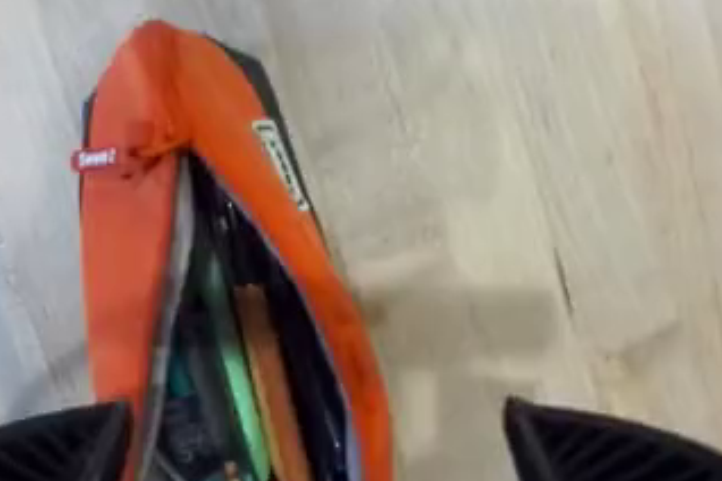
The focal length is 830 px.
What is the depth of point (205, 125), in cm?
26.3
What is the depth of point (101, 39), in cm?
34.7
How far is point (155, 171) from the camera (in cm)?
26.6
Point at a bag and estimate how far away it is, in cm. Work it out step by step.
Location: (223, 323)
Endpoints: (88, 345), (349, 296)
Size in the image = √((349 − 88)² + (345 − 296)²) = 266 px
Actual size ≈ 9.5 cm
Depth = focal length × actual size / size in the image = 830 × 9.5 / 266 = 29.6 cm
